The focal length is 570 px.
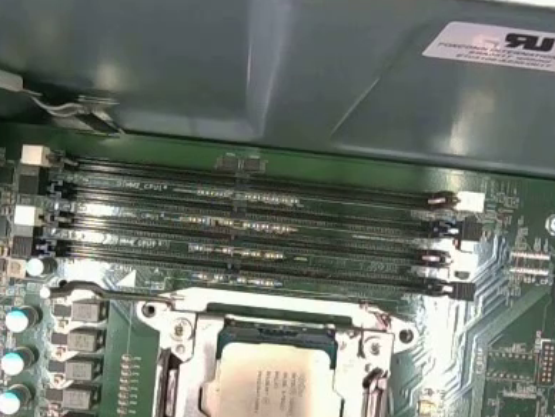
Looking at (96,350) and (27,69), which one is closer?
(27,69)

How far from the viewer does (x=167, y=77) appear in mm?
146

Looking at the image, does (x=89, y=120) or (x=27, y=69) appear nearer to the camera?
(x=27, y=69)

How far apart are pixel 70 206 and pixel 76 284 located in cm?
2.9

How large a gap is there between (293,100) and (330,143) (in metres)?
0.051

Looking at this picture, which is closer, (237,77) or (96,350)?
(237,77)

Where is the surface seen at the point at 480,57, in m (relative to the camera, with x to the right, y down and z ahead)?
(0.038, -0.028, 0.109)

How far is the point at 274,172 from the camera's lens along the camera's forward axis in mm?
210

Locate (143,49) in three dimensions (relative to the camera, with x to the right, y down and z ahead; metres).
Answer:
(-0.029, -0.035, 0.124)

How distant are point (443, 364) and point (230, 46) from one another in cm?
14.9

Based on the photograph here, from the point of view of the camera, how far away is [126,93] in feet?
0.551

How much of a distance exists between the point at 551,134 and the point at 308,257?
89 millimetres

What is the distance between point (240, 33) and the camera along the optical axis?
109 mm

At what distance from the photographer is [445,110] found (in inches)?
5.83

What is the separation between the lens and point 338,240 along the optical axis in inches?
8.24

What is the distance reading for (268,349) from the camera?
0.199 metres

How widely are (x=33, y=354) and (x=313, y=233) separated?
0.369 feet

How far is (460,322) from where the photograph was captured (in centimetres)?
21.2

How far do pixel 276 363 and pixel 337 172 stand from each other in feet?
0.240

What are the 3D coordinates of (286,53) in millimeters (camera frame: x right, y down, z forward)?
(2, -31, 117)

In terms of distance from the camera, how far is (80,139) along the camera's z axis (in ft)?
0.677
